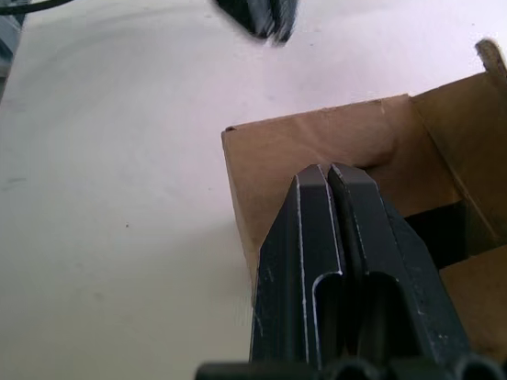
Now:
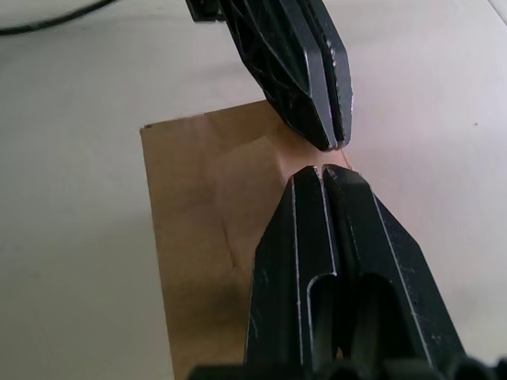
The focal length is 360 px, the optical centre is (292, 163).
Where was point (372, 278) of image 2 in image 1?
on the gripper
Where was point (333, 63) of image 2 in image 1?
moved
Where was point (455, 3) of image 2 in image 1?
out of view
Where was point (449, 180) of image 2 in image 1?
out of view
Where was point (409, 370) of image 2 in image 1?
on the gripper
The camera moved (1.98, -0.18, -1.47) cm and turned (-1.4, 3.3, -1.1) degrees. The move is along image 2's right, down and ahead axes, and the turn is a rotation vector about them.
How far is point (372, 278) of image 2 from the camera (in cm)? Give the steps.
Match in image 1: it moves with the camera, so can't triangulate
Depth ≈ 6.0 cm
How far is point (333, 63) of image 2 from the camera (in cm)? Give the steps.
Match in image 1: it moved, so can't triangulate
Depth ≈ 11.6 cm
